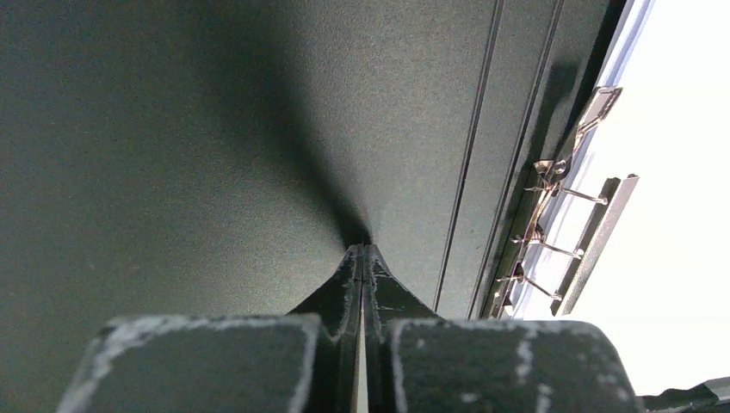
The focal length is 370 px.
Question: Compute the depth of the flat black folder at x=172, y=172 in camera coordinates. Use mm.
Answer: 117 mm

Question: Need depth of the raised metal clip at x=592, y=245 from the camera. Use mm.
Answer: 137 mm

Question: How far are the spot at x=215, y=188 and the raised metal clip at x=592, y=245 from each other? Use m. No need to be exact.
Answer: 0.14 m

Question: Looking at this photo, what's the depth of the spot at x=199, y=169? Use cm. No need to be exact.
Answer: 12 cm

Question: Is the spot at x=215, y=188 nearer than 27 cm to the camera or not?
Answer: yes

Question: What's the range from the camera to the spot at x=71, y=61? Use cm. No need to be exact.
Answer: 9 cm

